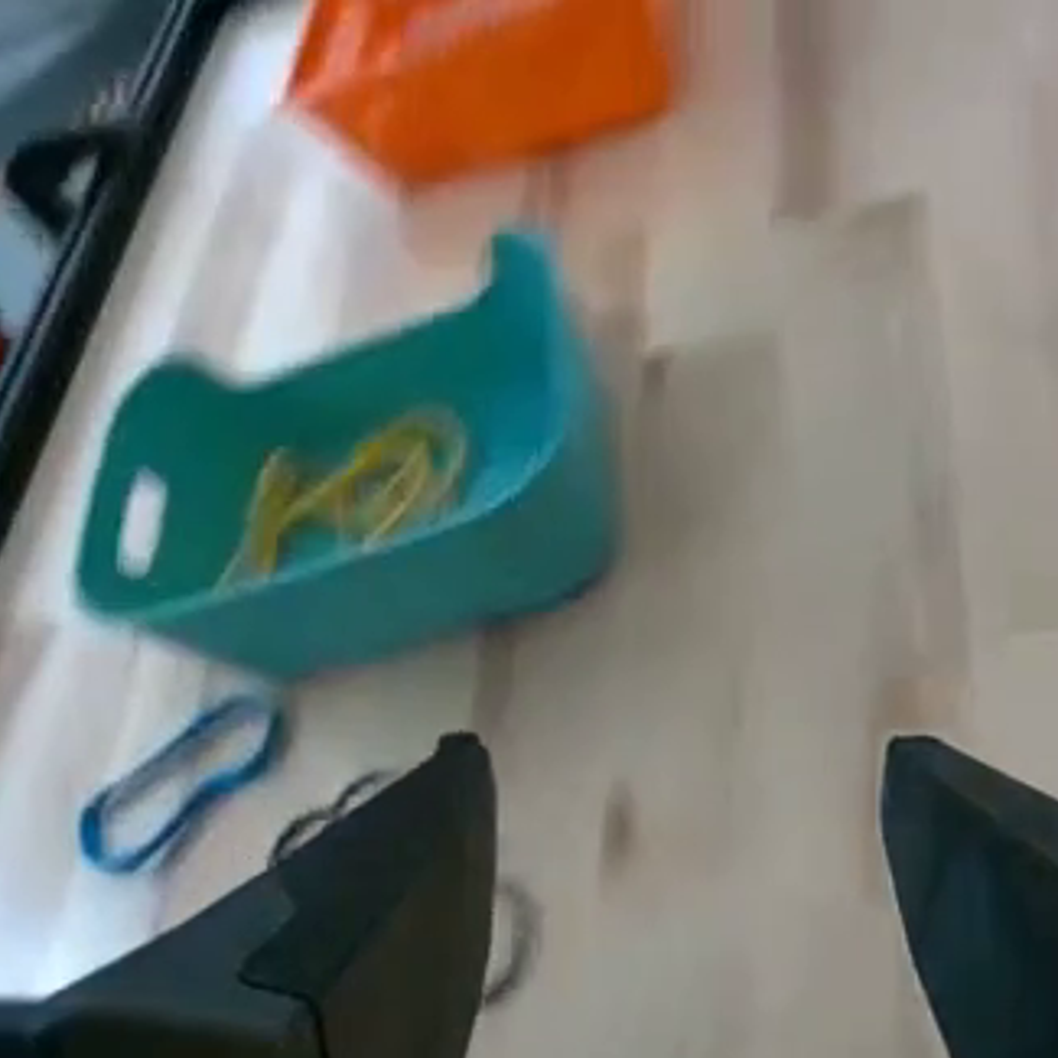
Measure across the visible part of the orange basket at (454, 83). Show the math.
Actual span ~ 14.7 cm
Edges: (288, 92), (672, 92)
Span in pixels = 672 - 288 = 384 px
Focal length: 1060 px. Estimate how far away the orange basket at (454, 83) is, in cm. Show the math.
Depth = focal length * actual span / span in pixels = 1060 * 14.7 / 384 = 40.6 cm
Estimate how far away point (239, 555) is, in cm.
34.8
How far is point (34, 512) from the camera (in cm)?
42.5
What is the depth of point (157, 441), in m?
0.332
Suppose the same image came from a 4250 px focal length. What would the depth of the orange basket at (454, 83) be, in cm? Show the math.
Depth = focal length * actual span / span in pixels = 4250 * 14.7 / 384 = 162.7 cm
